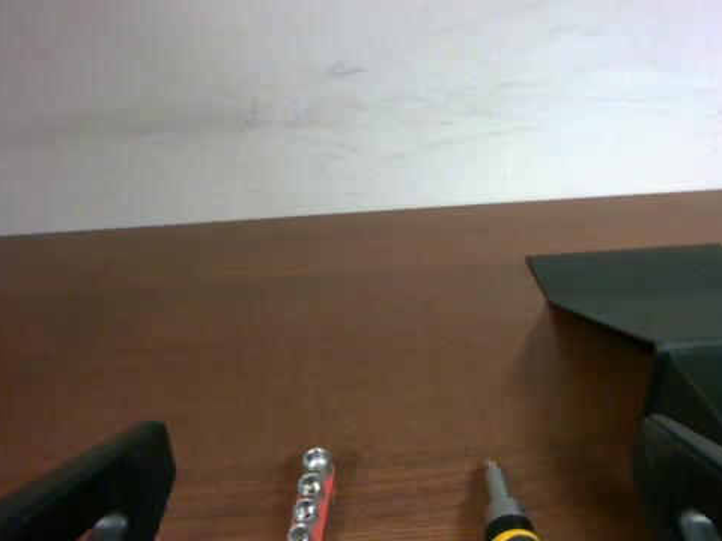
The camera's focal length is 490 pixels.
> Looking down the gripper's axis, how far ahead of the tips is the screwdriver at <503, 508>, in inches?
That'd be 3.7 inches.
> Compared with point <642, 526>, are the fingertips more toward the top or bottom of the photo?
The fingertips are closer to the top edge than point <642, 526>.
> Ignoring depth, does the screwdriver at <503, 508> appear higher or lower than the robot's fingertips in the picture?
In the picture, the screwdriver at <503, 508> appears lower than the robot's fingertips.
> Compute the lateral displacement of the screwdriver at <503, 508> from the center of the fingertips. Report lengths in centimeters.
It comes to 4.9 centimeters to the right.
